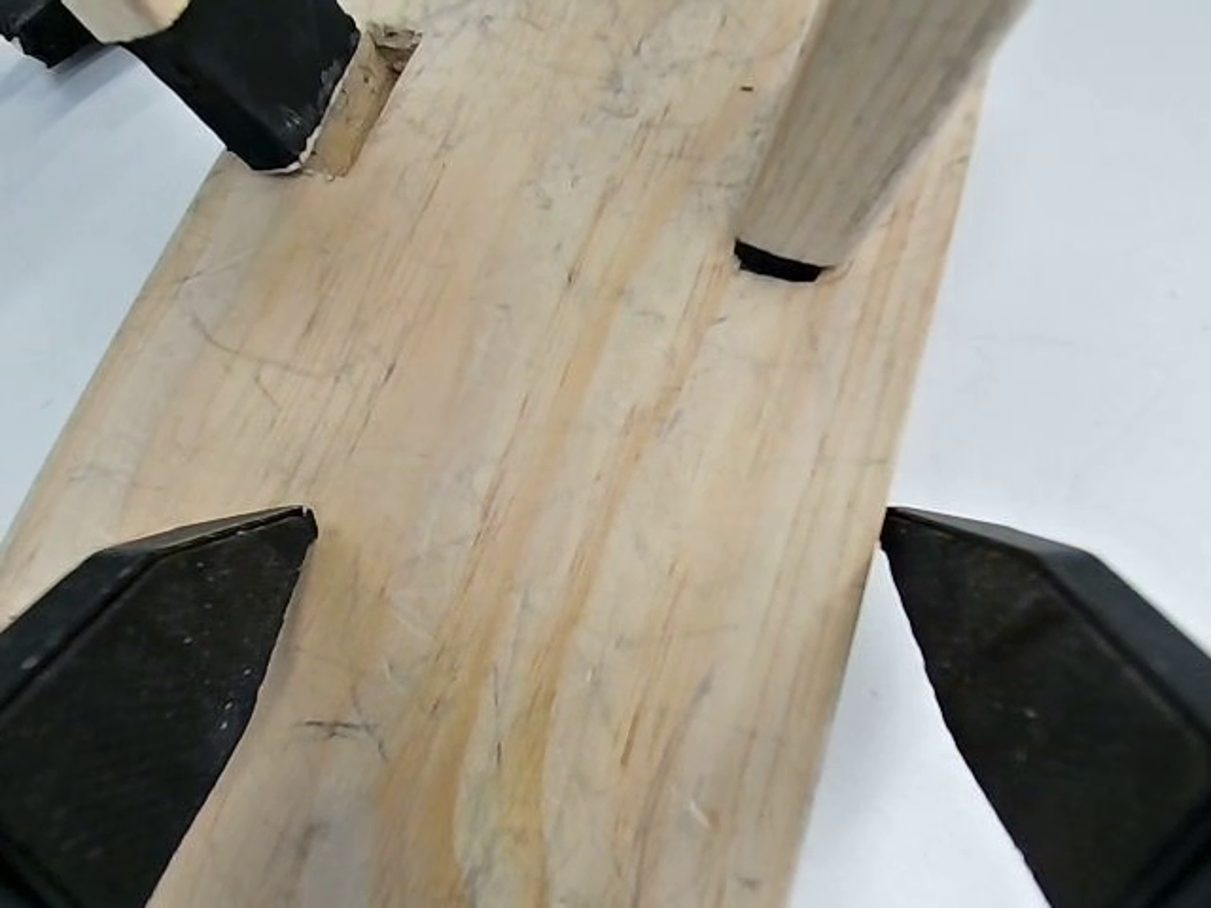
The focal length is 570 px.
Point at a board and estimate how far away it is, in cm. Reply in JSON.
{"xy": [549, 509], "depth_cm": 9.4}
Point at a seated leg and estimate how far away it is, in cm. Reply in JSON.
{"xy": [861, 114], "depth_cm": 8.1}
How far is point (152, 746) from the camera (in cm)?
6.5
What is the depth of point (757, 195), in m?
0.092
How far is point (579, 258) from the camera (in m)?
0.106
